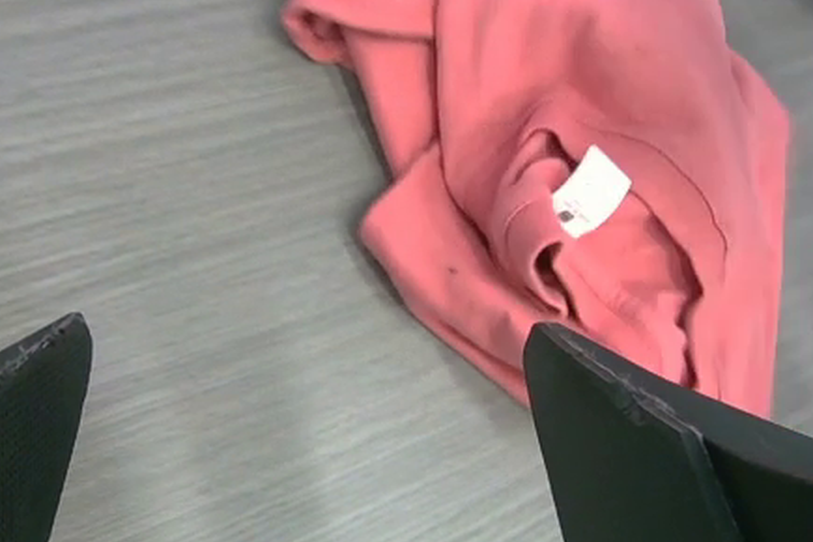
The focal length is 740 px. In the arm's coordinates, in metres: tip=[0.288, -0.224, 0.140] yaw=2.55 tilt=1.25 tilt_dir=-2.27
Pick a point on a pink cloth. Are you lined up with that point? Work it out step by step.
Pink cloth: at (518, 21)
Going straight down, the gripper lands at: (208, 416)
Error right in the picture ~ 0.110 m
Error up in the picture ~ 0.157 m
Picture right, in the arm's axes = (cos(yaw), sin(yaw)) = (cos(2.55), sin(2.55)) = (-0.830, 0.558)
Picture up, in the arm's axes = (-sin(yaw), cos(yaw)) = (-0.558, -0.830)
Move = error right * picture right + error up * picture up = 0.110 * (-0.830, 0.558) + 0.157 * (-0.558, -0.830) = (-0.179, -0.069) m
Goal = tip + move = (0.288, -0.224) + (-0.179, -0.069) = (0.109, -0.293) m
Distance to move = sqrt((-0.179)**2 + (-0.069)**2) = 0.192 m
Lined up (within 0.02 m)? 0.192 >= 0.02, so no
